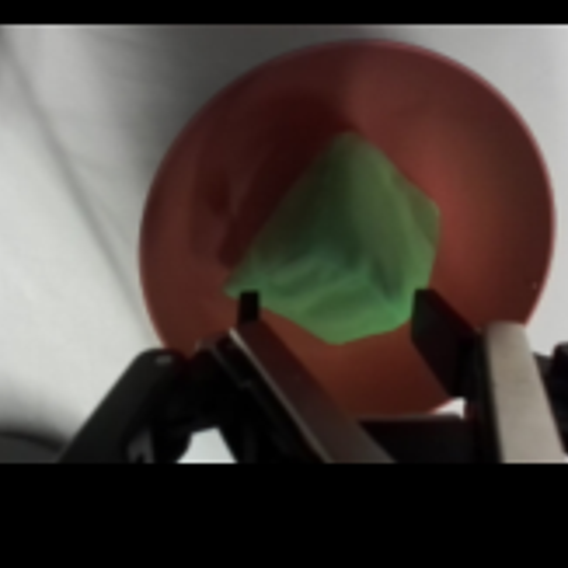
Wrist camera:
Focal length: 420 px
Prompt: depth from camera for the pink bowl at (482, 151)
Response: 183 mm

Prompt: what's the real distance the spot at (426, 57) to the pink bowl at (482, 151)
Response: 52 mm

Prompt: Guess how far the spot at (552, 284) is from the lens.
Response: 260 mm

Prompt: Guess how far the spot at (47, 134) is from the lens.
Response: 198 mm

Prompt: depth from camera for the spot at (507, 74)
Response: 211 mm

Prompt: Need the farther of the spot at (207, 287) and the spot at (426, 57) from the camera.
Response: the spot at (207, 287)

